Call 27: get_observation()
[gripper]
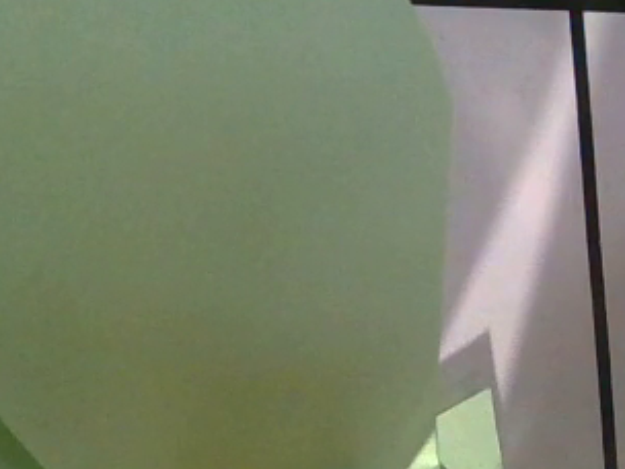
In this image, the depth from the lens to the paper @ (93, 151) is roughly 7.3 cm.
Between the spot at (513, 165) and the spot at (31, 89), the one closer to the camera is the spot at (31, 89).
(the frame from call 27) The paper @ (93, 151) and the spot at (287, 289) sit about 2.6 cm from each other.
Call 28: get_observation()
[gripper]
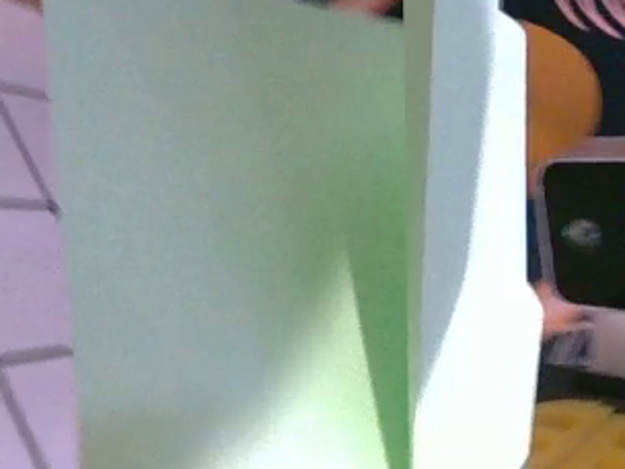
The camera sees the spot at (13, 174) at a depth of 51.0 cm.
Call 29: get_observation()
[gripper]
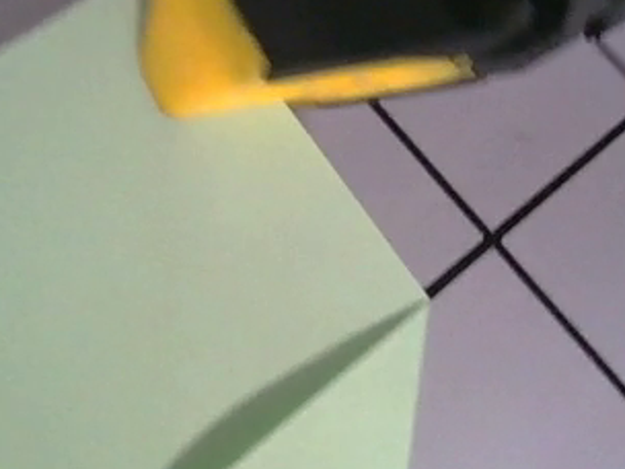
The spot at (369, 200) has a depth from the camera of 25.1 cm.
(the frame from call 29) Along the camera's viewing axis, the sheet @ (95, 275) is 16.8 cm out.
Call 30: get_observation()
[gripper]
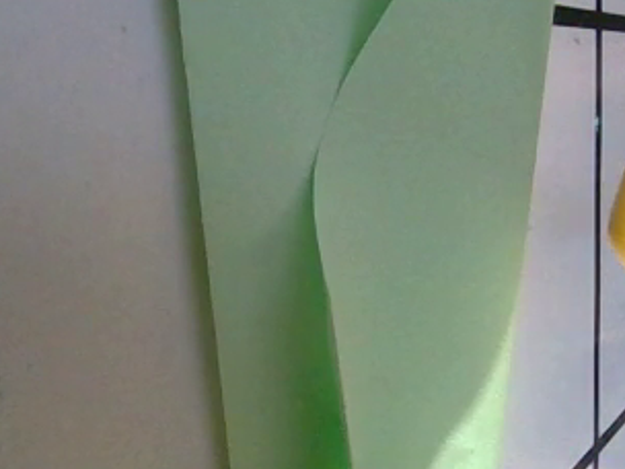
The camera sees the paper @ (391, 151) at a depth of 10.9 cm.
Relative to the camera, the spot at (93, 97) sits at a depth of 7.3 cm.
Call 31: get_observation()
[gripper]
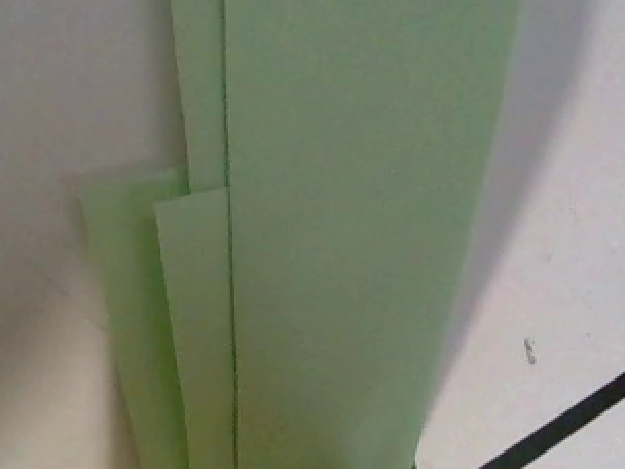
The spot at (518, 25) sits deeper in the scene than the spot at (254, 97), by 2.2 cm.
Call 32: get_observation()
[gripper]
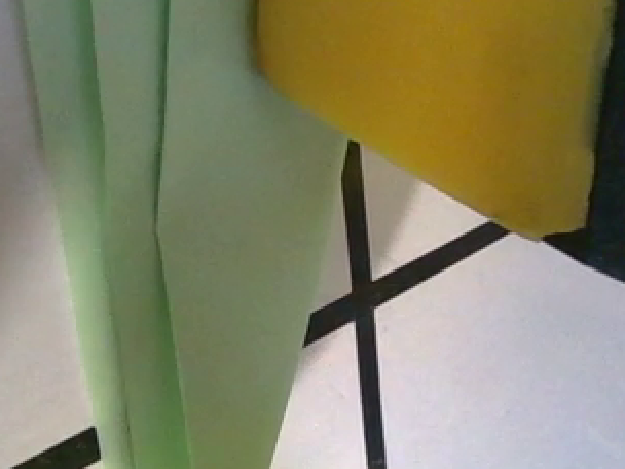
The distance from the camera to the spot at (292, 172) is 9.5 cm.
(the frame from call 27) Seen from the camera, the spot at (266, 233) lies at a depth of 8.5 cm.
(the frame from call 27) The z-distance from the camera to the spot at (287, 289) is 8.7 cm.
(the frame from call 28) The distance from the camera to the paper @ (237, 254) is 12.1 cm.
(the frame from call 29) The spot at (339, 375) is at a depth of 16.8 cm.
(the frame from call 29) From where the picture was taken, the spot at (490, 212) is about 26.2 cm away.
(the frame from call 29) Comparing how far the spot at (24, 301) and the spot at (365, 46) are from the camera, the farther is the spot at (24, 301).
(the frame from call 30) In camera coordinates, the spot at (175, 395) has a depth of 8.3 cm.
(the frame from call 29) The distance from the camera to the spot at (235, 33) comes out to 14.6 cm.
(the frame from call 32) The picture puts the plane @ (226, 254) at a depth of 9.0 cm.
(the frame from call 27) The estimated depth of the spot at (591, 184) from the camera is 13.1 cm.
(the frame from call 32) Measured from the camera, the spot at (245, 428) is 9.7 cm away.
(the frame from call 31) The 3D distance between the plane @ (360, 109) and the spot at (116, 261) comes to 3.2 cm.
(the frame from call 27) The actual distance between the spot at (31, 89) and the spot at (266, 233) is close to 2.7 cm.
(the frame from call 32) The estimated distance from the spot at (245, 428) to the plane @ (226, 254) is 2.2 cm.
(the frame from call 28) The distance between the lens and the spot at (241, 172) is 12.2 cm.
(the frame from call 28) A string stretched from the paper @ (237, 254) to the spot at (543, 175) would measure 11.8 cm.
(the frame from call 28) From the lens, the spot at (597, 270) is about 21.1 cm away.
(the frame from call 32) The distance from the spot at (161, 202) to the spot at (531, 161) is 3.7 cm.
